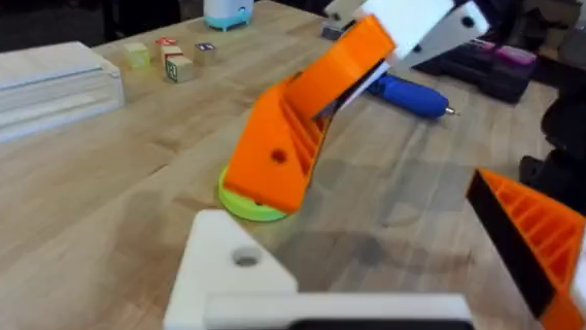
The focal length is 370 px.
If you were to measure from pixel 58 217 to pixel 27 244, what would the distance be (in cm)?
3.5

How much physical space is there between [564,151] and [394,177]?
0.177 meters

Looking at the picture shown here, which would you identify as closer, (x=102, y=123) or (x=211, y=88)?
(x=102, y=123)

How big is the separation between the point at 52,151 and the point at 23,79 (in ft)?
0.313

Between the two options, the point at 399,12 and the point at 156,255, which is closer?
the point at 399,12

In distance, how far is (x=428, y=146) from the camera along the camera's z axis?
54.1 centimetres

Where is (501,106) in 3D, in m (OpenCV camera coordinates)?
(0.385, -0.108, 0.690)

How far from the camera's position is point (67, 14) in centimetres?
317.3

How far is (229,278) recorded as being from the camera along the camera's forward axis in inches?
4.91

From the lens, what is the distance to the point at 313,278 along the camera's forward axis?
0.334m

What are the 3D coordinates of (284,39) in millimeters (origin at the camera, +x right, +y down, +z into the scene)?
(-18, -273, 819)

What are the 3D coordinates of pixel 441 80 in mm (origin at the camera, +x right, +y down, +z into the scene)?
(299, -169, 753)

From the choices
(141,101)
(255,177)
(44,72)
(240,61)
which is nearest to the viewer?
(255,177)

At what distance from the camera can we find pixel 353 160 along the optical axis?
48.9cm

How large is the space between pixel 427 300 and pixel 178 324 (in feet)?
0.230

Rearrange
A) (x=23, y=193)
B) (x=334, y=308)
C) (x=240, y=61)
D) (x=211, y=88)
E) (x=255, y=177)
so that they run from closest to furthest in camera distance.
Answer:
(x=334, y=308), (x=255, y=177), (x=23, y=193), (x=211, y=88), (x=240, y=61)

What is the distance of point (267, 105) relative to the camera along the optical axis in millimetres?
183

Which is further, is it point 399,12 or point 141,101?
point 141,101

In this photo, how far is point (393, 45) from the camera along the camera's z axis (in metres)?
0.176

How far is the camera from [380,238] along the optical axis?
384 mm

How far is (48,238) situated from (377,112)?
46.8cm

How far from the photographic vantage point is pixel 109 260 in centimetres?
32.2

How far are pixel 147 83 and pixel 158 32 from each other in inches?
8.75
